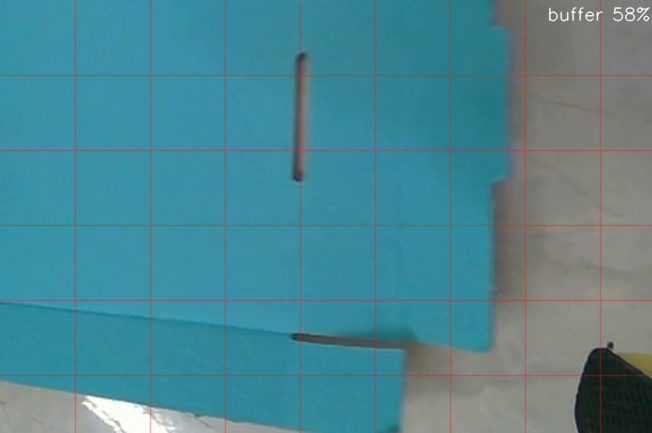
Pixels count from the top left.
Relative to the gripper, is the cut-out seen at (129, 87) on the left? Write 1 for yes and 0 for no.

1

